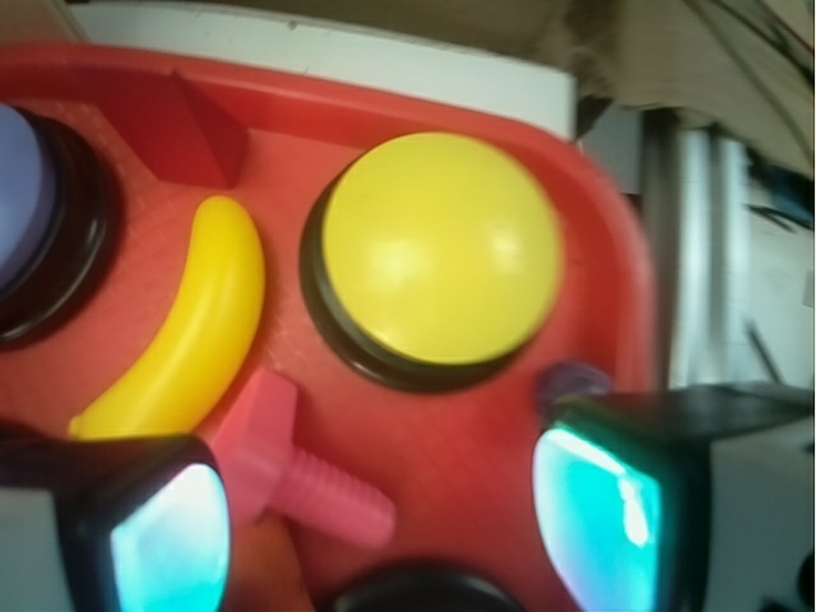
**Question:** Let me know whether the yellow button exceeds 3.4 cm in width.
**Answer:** yes

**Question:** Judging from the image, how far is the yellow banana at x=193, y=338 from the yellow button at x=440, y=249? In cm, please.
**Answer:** 7.5

